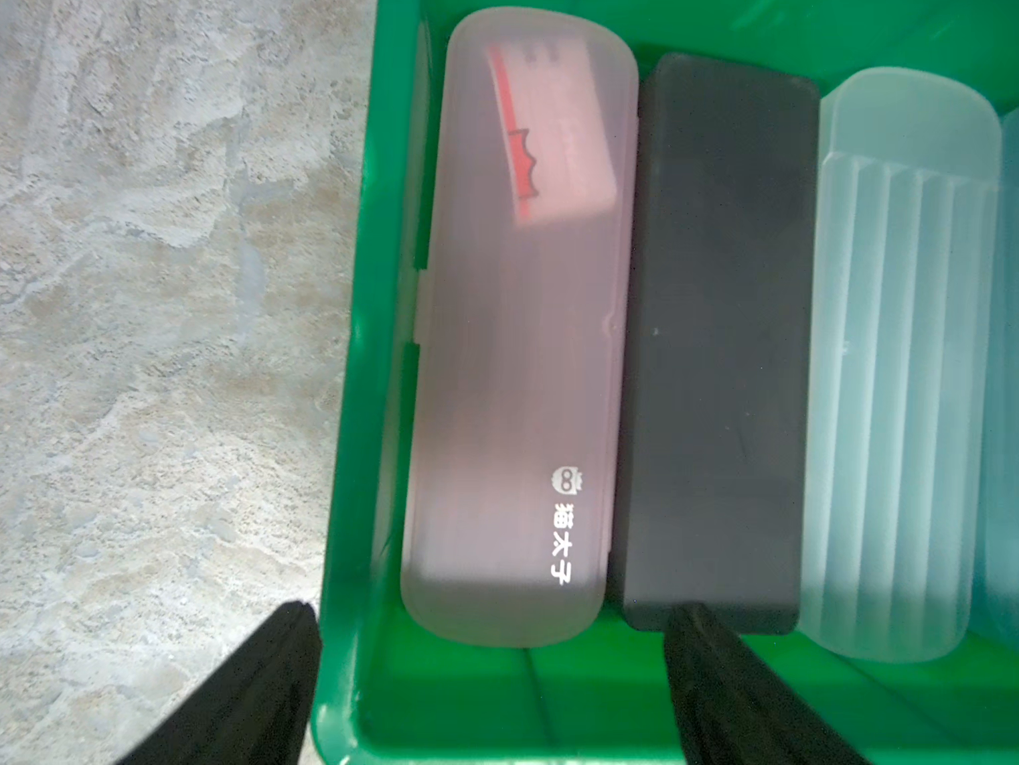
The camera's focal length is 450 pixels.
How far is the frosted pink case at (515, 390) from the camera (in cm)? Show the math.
True size ~ 21.1 cm
Edge pixels: (499, 645), (540, 11)
Size in pixels = sqrt((540 - 499)**2 + (645 - 11)**2) = 635 px
Distance = focal length * true size / size in pixels = 450 * 21.1 / 635 = 15.0 cm
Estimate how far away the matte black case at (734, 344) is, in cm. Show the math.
True size ~ 6.8 cm
Edge pixels: (626, 340), (808, 348)
Size in pixels = sqrt((808 - 626)**2 + (348 - 340)**2) = 182 px
Distance = focal length * true size / size in pixels = 450 * 6.8 / 182 = 16.8 cm
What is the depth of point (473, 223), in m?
0.160
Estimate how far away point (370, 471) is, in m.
0.114
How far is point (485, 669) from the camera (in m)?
0.143
